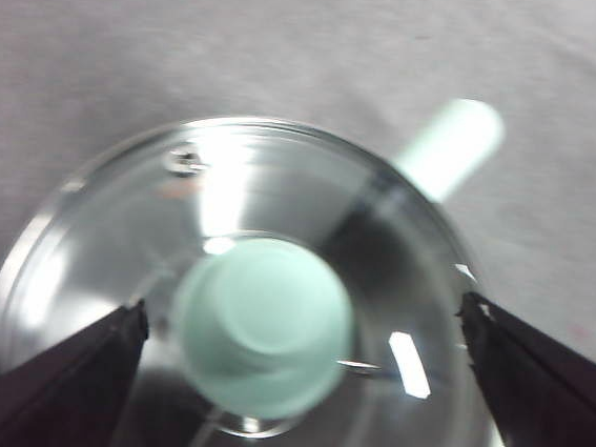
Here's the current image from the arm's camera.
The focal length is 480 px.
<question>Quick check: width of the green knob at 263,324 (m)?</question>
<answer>0.049 m</answer>
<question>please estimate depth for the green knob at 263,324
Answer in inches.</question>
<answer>4.5 in</answer>
